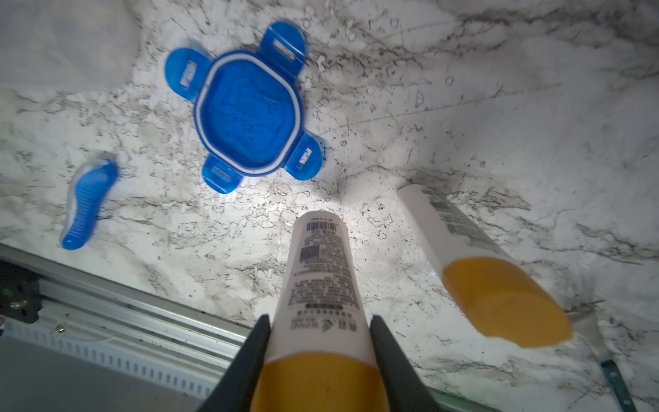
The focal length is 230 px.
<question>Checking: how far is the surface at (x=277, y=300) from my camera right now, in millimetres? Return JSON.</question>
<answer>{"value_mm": 241}</answer>
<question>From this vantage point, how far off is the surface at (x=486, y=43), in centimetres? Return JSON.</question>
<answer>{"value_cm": 16}</answer>
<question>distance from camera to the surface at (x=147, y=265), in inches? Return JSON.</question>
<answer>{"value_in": 10}</answer>
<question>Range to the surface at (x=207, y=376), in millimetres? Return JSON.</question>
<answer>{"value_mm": 287}</answer>
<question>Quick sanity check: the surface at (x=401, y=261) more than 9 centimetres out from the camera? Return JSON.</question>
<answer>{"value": true}</answer>
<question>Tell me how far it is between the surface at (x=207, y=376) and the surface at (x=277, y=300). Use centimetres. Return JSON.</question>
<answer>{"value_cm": 15}</answer>
